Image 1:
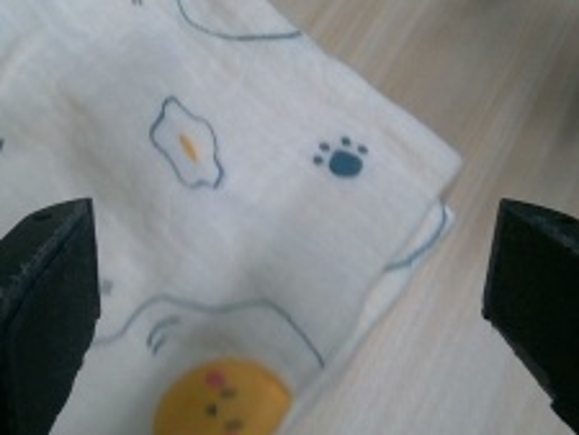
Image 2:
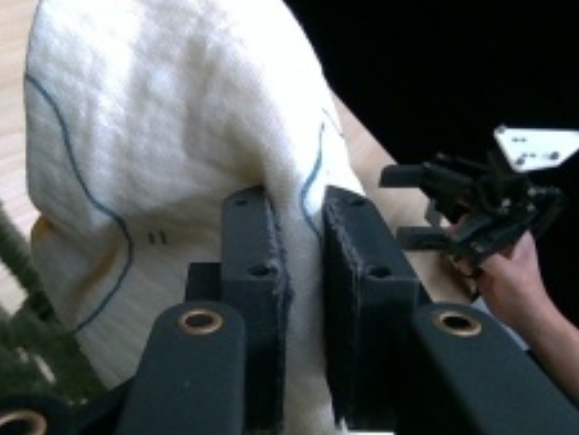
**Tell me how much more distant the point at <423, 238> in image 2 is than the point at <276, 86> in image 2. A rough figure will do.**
The gap is 0.40 metres.

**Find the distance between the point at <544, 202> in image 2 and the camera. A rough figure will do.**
That's 0.51 metres.

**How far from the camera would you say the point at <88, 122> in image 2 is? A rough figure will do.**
Close to 0.11 metres.

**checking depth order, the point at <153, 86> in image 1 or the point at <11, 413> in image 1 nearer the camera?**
I'd say the point at <11, 413> in image 1.

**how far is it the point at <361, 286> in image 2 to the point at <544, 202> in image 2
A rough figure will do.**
Roughly 0.49 metres in a straight line.

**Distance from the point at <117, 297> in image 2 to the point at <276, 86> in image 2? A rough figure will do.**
Straight line: 0.06 metres.

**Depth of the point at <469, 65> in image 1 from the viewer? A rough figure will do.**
Looks like 0.23 metres.

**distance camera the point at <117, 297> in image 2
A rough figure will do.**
It's about 0.13 metres away.

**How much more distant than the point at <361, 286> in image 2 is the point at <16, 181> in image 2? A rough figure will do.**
The point at <16, 181> in image 2 sits 0.26 metres further back.

